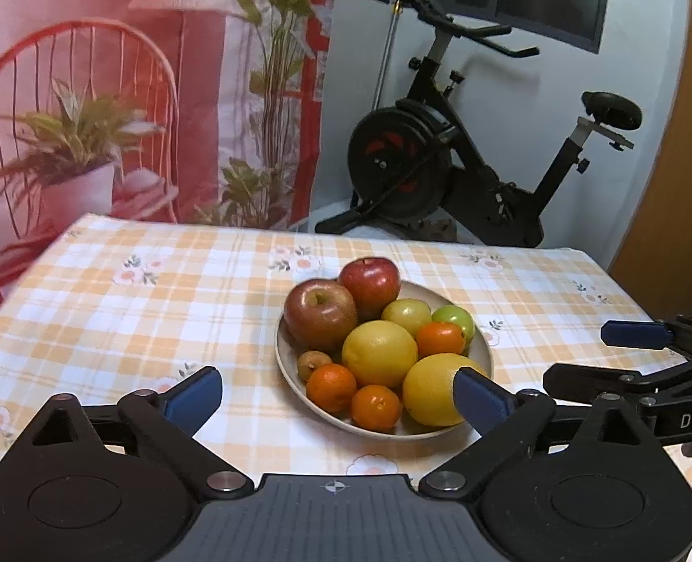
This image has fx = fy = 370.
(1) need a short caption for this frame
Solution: Robot gripper facing a plate of fruit
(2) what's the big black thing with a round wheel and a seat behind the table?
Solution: It's a stationary exercise bike.
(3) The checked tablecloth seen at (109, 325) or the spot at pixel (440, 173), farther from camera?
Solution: The spot at pixel (440, 173)
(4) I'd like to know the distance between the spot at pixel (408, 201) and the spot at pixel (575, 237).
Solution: 708 millimeters
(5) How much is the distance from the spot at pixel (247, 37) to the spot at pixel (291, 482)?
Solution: 826 millimeters
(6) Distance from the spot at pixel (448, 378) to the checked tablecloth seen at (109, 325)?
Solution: 314 millimeters
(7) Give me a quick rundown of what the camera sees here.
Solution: A round dish of mixed fruit sits on a checked, flower-print tablecloth, with dark gripper jaws with blue pads in the foreground and more gripper parts at the right edge. Behind the table there's an exercise bike against a pale wall. To the left is a reddish backdrop showing potted plants and a red chair.
